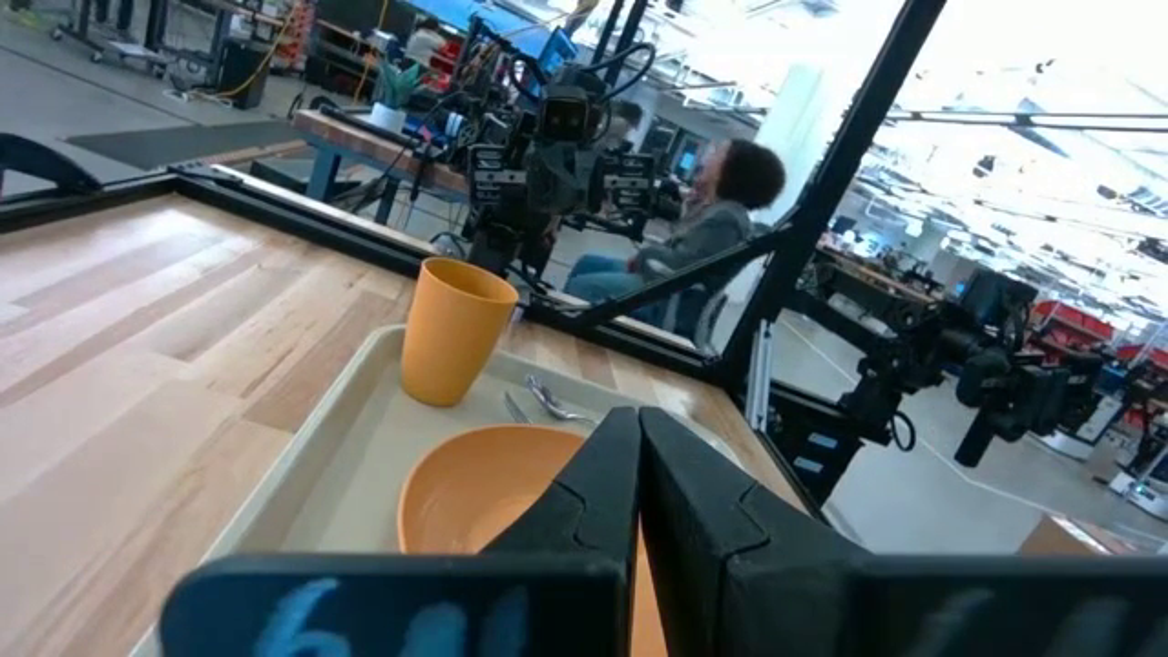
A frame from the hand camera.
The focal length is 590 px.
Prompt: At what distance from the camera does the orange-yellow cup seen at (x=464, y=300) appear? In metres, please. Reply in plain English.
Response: The camera is separated from the orange-yellow cup seen at (x=464, y=300) by 0.427 metres.

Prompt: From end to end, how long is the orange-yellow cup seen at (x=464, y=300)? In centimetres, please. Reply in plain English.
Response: Judging from the image, the orange-yellow cup seen at (x=464, y=300) is about 11.8 centimetres long.

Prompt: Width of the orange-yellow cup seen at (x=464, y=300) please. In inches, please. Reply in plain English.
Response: The breadth of the orange-yellow cup seen at (x=464, y=300) is about 2.6 inches.

